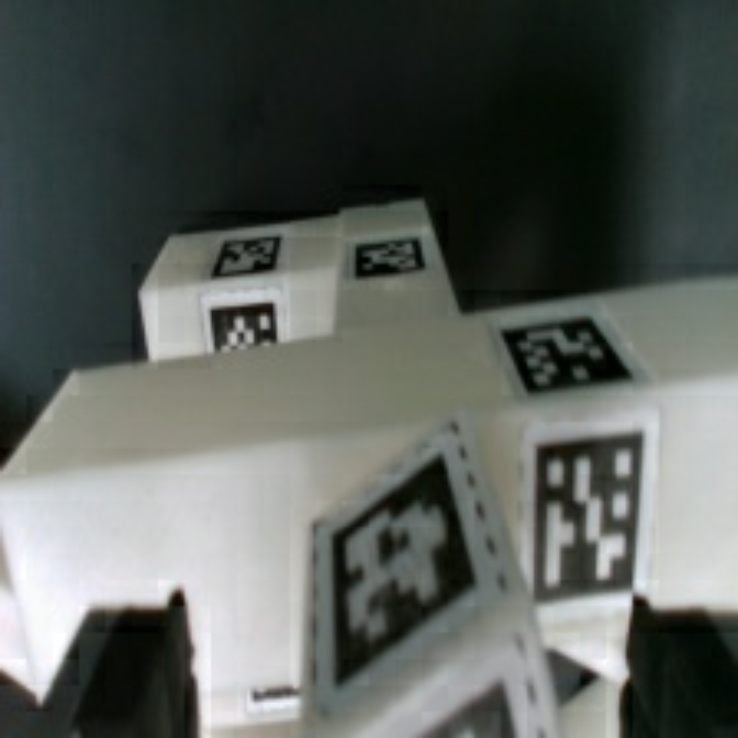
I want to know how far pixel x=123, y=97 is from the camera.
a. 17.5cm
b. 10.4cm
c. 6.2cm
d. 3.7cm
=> a.
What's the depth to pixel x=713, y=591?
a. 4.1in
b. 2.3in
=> a.
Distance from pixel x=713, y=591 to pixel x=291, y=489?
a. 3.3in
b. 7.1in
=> a.
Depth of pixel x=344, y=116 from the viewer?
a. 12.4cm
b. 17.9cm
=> b.
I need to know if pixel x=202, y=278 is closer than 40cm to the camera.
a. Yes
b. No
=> a.
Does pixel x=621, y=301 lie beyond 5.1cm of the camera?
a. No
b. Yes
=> b.
